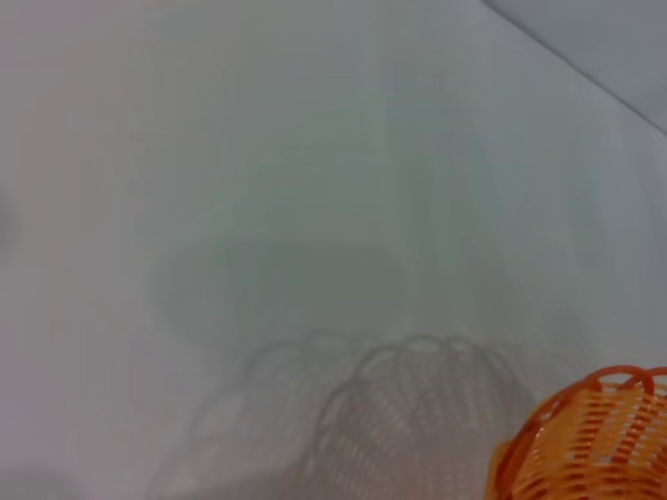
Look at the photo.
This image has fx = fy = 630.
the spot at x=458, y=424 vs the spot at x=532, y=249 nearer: spot at x=458, y=424
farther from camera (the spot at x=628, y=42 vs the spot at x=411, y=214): spot at x=628, y=42
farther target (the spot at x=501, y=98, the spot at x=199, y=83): spot at x=501, y=98
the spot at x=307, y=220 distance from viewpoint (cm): 26
